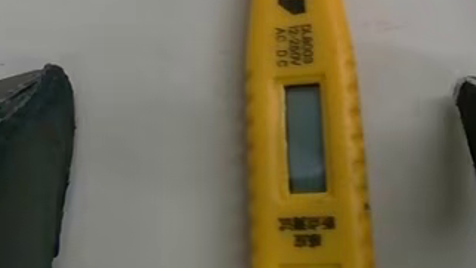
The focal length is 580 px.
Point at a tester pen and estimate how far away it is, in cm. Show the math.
Location: (302, 136)
Edge pixels: (247, 103), (358, 98)
Apparent size = √((358 − 247)² + (103 − 98)²) = 111 px
Real size ≈ 1.7 cm
Distance = focal length × real size ÷ apparent size = 580 × 1.7 ÷ 111 = 8.9 cm
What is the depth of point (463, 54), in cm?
10.7
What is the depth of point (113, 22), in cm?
10.5
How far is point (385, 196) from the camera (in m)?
0.10
